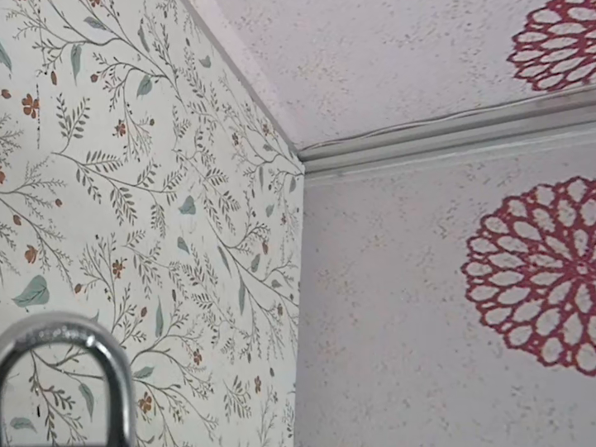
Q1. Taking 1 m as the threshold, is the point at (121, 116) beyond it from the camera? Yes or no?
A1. No

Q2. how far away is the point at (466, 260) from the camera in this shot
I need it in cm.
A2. 80.3 cm

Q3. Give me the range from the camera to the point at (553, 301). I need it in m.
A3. 0.760 m

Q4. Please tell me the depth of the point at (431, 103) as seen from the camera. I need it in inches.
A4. 32.6 in

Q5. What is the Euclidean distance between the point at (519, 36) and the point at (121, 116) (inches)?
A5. 18.4 in

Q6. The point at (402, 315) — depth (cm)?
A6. 79.7 cm

